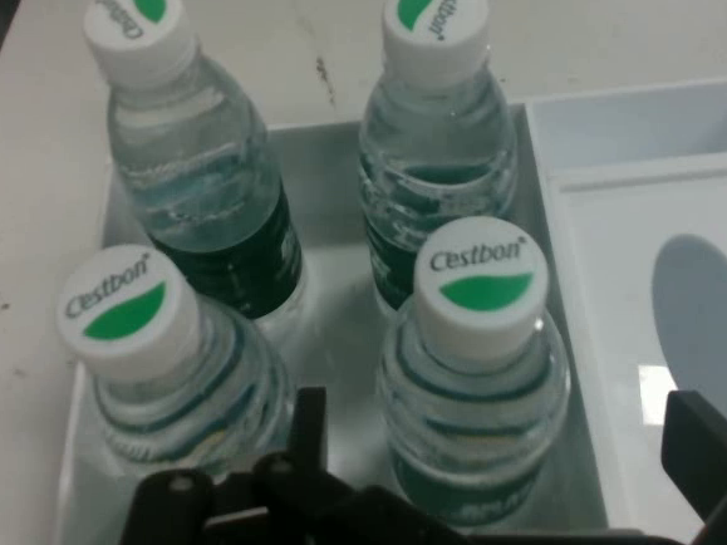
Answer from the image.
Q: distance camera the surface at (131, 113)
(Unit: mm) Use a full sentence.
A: The z-distance from the camera to the surface at (131, 113) is 253 mm.
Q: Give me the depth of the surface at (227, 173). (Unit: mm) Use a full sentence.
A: The surface at (227, 173) appears at a camera distance of 276 mm.
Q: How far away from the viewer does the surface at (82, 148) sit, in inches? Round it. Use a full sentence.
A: The camera is separated from the surface at (82, 148) by 18 in.
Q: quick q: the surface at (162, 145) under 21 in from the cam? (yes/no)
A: yes
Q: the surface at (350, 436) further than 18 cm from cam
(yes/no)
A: yes
